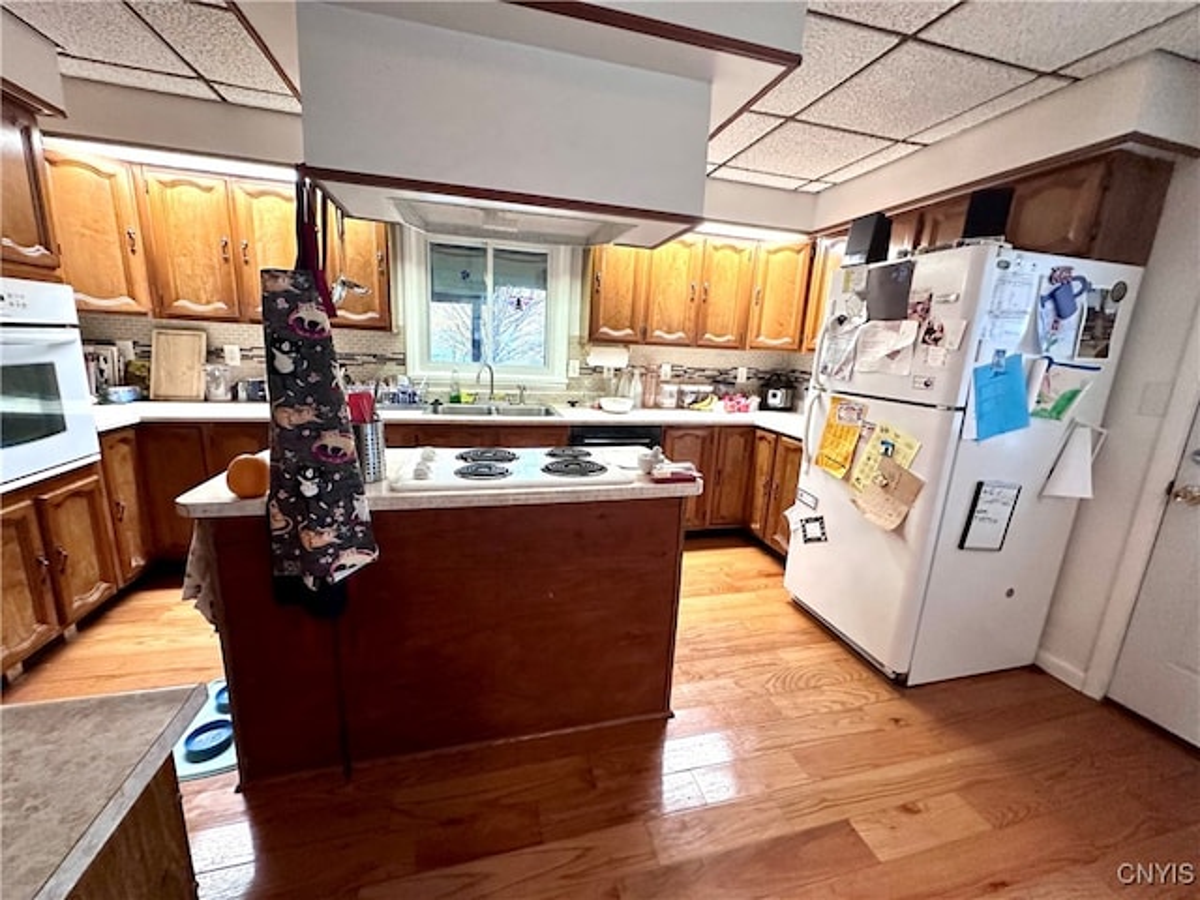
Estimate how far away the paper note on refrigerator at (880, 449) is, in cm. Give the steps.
Edge pixels: (886, 424), (860, 491)
Actual span ≈ 30.2 cm
Span in the image = √((886 − 860)² + (491 − 424)²) = 72 px
Focal length ≈ 520 px
Distance from the camera = focal length × actual span ÷ span in the image = 520 × 30.2 ÷ 72 = 218.1 cm
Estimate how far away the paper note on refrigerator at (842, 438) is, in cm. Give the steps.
Edge pixels: (851, 399), (829, 475)
Actual span ≈ 36.6 cm
Span in the image = √((851 − 829)² + (475 − 399)²) = 79 px
Distance from the camera = focal length × actual span ÷ span in the image = 520 × 36.6 ÷ 79 = 240.9 cm
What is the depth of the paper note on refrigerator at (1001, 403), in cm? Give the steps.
Edge pixels: (1001, 357), (1001, 435)
Actual span ≈ 28.6 cm
Span in the image = 435 − 357 = 78 px
Distance from the camera = focal length × actual span ÷ span in the image = 520 × 28.6 ÷ 78 = 190.7 cm
